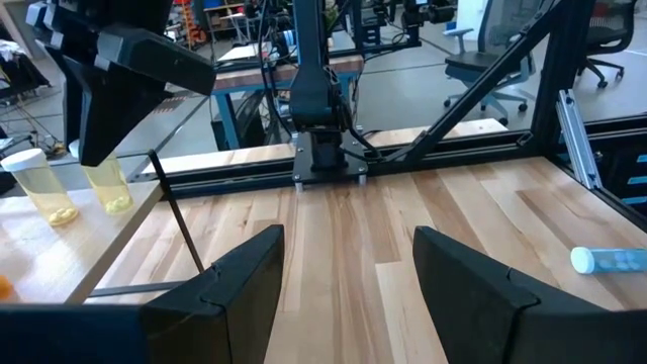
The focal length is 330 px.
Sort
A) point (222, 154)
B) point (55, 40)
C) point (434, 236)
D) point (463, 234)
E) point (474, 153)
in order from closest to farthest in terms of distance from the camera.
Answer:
point (434, 236) → point (55, 40) → point (463, 234) → point (474, 153) → point (222, 154)

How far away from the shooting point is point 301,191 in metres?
0.550

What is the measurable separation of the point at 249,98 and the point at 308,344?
194.0 cm

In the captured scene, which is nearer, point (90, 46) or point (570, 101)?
point (90, 46)

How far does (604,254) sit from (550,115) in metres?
0.263

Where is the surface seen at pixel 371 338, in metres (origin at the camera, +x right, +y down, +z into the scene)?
(0.043, 0.145, 0.310)

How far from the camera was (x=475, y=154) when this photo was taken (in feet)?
1.804

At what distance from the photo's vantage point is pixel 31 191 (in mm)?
262

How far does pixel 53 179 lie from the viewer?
27.0 centimetres

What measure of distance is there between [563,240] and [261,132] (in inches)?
84.78

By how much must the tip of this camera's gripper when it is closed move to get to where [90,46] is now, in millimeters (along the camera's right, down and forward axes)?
(-161, -108, 99)

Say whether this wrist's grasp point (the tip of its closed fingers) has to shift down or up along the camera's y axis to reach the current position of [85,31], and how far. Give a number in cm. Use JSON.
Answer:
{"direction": "up", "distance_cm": 11.7}

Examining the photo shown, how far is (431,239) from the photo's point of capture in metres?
0.094

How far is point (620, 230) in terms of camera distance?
15.13 inches

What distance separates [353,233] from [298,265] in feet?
0.288

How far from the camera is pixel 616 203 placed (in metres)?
0.420

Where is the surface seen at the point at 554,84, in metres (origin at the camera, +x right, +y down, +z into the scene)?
(0.343, -0.151, 0.485)

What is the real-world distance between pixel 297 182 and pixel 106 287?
0.298 metres

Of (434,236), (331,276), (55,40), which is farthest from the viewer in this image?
(331,276)

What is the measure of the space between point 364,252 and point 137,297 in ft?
0.919

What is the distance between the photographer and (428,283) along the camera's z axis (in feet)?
0.311

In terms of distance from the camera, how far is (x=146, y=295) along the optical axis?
0.392 metres

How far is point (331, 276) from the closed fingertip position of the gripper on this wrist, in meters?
0.287

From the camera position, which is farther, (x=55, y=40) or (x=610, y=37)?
(x=610, y=37)

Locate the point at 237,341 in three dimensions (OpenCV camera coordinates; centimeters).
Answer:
(-1.7, 3.0, 6.2)

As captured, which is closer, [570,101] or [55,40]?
[55,40]

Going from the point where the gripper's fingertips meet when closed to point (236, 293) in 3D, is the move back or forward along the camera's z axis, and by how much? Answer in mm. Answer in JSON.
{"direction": "back", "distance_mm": 47}
